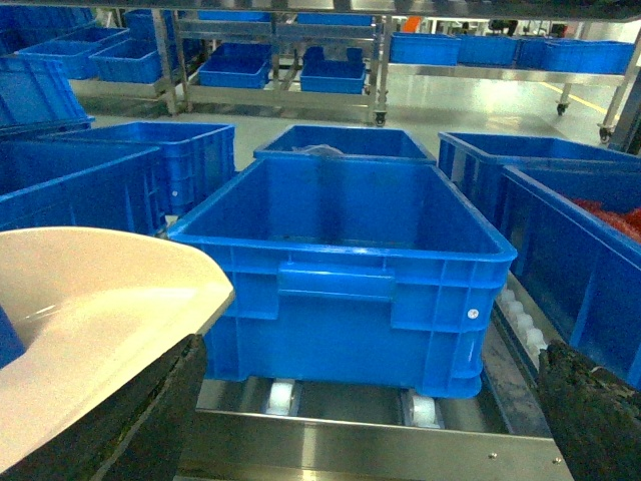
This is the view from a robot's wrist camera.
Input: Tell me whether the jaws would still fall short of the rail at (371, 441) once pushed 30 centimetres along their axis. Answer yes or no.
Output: no
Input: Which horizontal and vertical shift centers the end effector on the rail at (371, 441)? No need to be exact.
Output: right 3 centimetres; down 26 centimetres
